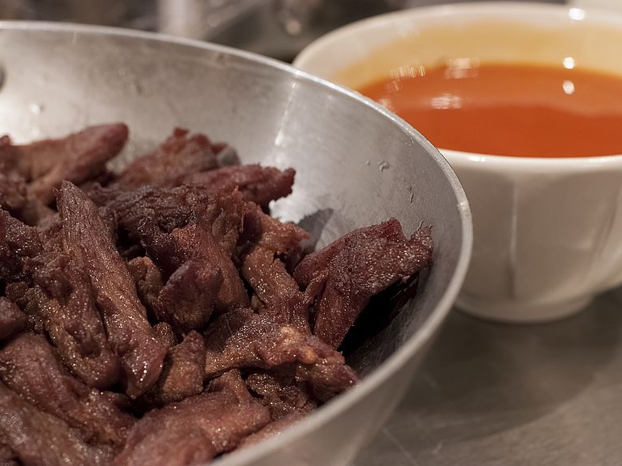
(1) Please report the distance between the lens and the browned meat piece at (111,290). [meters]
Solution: 0.319
